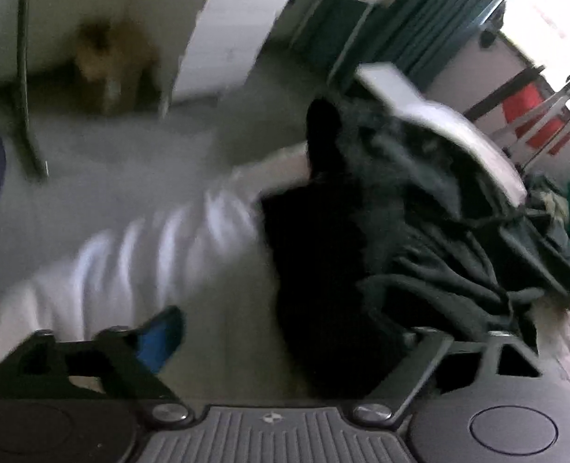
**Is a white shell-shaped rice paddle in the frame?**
No.

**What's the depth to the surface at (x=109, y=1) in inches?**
Estimated at 40 inches.

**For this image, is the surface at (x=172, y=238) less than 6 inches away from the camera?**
No.

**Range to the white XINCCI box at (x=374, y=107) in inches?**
I can't see the white XINCCI box here.

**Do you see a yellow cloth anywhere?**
No.

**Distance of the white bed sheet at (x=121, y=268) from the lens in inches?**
I'd say 11 inches.

